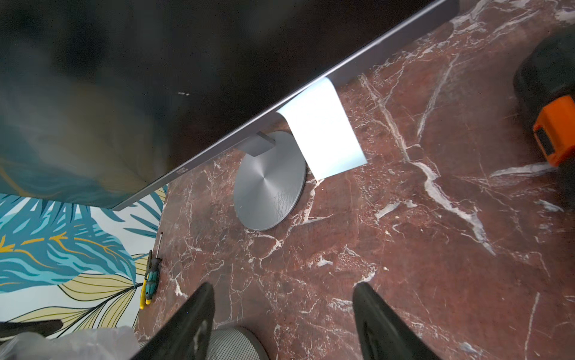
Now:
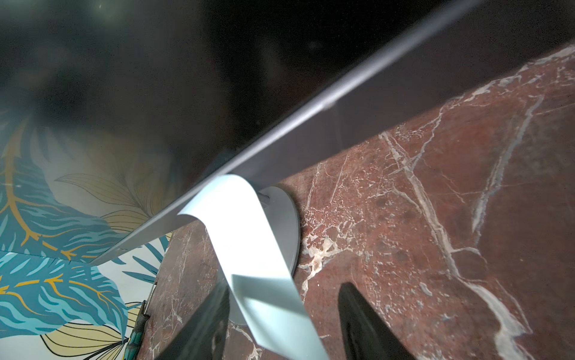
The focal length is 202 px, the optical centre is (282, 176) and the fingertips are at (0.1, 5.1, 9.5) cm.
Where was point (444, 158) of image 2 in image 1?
[404, 96]
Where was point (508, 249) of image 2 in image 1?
[433, 141]
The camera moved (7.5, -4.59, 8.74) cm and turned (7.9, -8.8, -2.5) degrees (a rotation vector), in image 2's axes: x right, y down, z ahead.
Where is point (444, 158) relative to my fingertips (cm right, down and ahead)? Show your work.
Match in image 1: (404, 96)
Lens distortion: small, but non-square pixels can throw off triangulation
Depth by eye ≈ 18.8 cm
Right of the camera = (x - centre x) · depth / focal length = (444 - 282) · 18.8 / 202 = 15.1 cm
Down from the camera = (y - centre y) · depth / focal length = (158 - 176) · 18.8 / 202 = -1.7 cm
Offset = (right, down, depth) - fingertips = (15.1, -1.7, 18.8) - (0.1, 5.1, 9.5) = (15.0, -6.8, 9.3) cm
Between the fingers? no
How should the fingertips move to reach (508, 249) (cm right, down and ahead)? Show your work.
Match in image 1: (433, 141)
Lens distortion: small, but non-square pixels can throw off triangulation
Depth by eye ≈ 13.7 cm
Right of the camera ≈ 15.4 cm
Down from the camera ≈ 4.6 cm
Offset = (right, down, depth) - fingertips = (15.4, 4.6, 13.7) - (0.1, 5.1, 9.5) = (15.3, -0.5, 4.2) cm
Between the fingers? no
